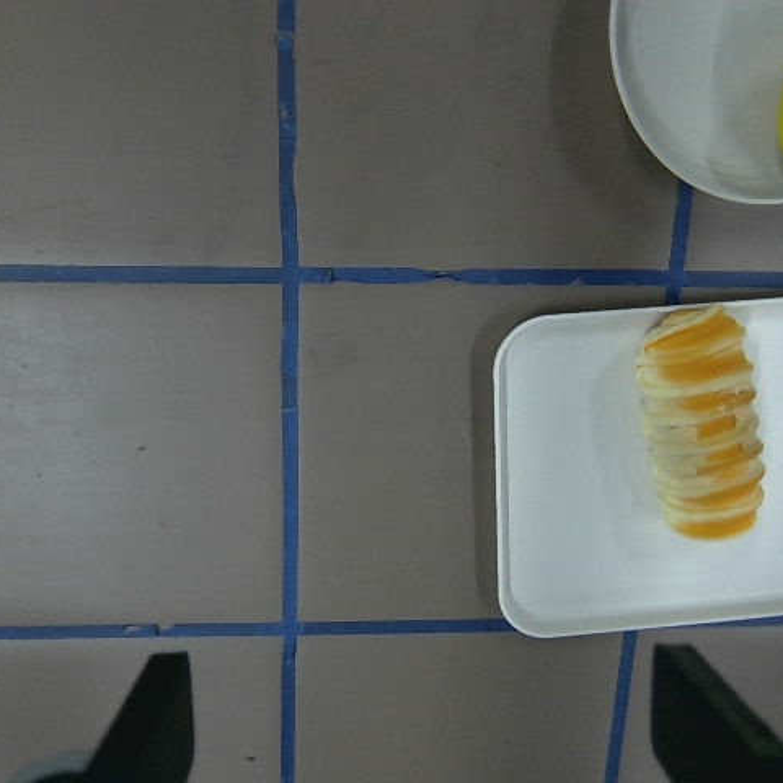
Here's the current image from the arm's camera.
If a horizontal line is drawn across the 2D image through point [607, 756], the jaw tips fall above it.
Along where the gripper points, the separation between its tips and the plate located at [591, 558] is 0.348 m.
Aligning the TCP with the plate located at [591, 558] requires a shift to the right.
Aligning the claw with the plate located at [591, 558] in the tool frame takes 0.144 m to the right and 0.089 m down.
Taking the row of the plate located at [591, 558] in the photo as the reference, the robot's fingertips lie below it.
